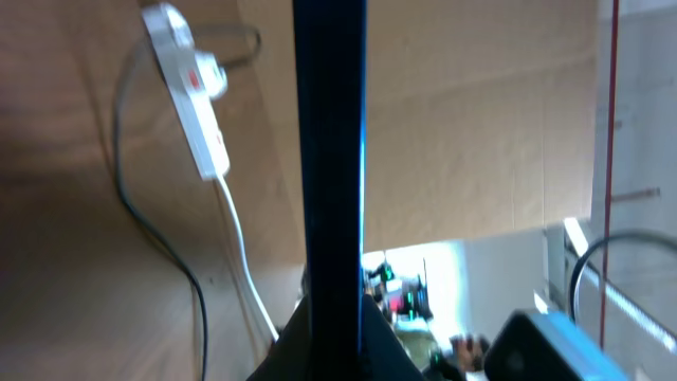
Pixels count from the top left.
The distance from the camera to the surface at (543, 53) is 78 centimetres.
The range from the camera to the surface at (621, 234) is 317 centimetres.
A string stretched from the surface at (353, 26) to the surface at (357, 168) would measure 2 centimetres.
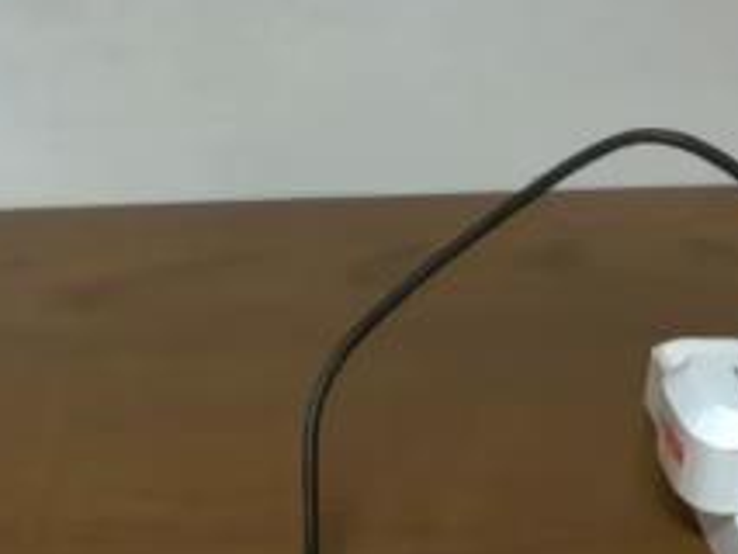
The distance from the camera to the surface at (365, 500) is 38 centimetres.
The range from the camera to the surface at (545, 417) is 42 centimetres.
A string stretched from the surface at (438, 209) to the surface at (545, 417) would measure 20 centimetres.
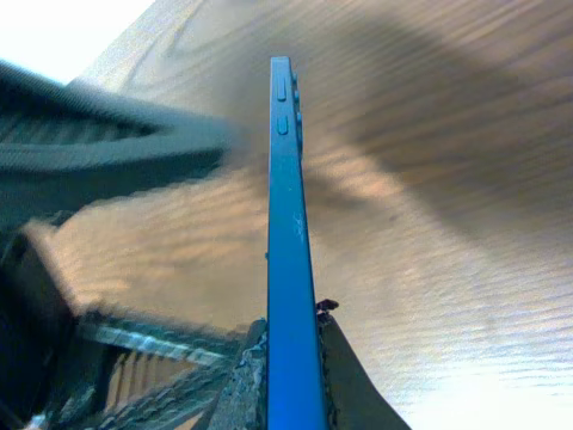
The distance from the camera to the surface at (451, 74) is 25 centimetres.
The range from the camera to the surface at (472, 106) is 24 centimetres.
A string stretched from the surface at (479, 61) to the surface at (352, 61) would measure 9 centimetres.
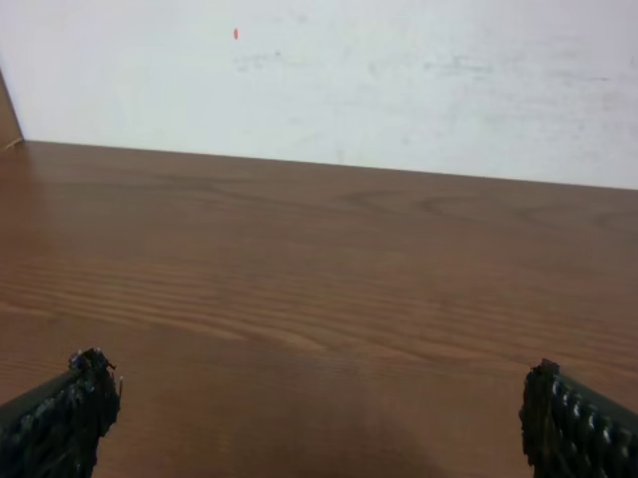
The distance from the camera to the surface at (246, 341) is 33 centimetres.
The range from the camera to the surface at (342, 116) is 59 centimetres.
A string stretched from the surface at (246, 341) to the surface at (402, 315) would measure 13 centimetres.
